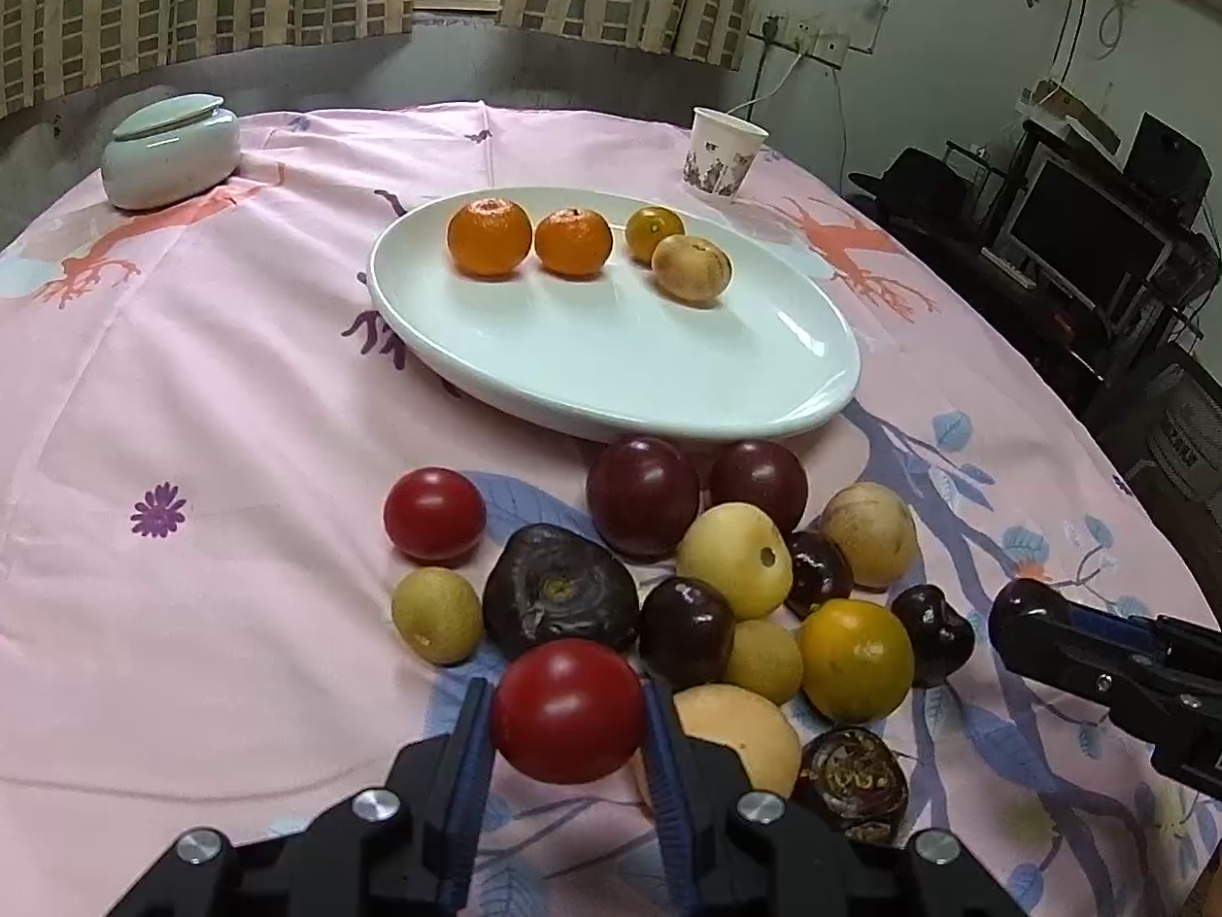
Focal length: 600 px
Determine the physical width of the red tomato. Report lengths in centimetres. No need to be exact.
About 3 centimetres.
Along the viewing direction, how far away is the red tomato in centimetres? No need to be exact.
About 11 centimetres.
